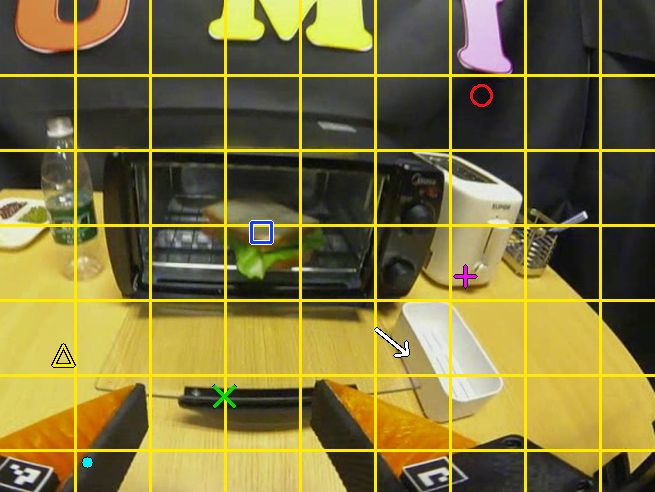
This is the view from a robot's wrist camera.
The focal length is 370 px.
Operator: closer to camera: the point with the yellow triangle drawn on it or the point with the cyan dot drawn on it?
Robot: The point with the cyan dot drawn on it
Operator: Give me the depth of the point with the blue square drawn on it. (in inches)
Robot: 14.6 inches
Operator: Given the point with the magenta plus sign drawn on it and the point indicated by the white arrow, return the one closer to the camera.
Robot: The point indicated by the white arrow
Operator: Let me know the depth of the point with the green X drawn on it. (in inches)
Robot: 9.3 inches
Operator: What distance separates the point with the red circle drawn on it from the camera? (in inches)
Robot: 29.7 inches
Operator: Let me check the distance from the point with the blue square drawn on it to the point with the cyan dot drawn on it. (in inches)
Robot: 12.4 inches
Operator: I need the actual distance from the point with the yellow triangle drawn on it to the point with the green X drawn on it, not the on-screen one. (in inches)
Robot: 6.6 inches
